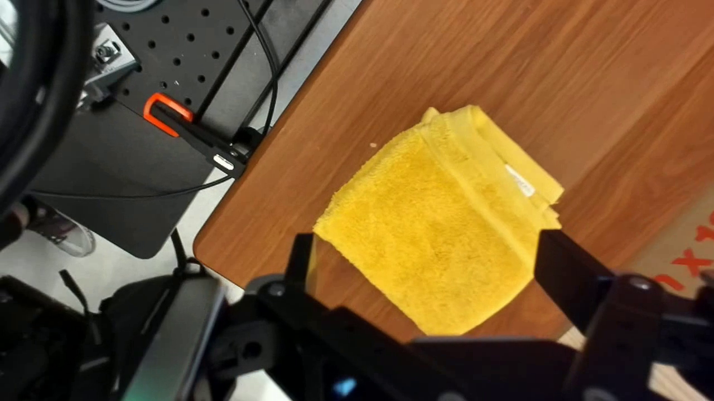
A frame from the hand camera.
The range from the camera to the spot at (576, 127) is 34.1cm.
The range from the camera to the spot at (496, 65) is 32.7cm.
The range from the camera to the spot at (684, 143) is 34.3cm.
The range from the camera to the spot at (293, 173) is 35.6cm.
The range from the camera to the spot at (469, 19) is 31.7cm.
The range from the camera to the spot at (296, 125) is 34.5cm.
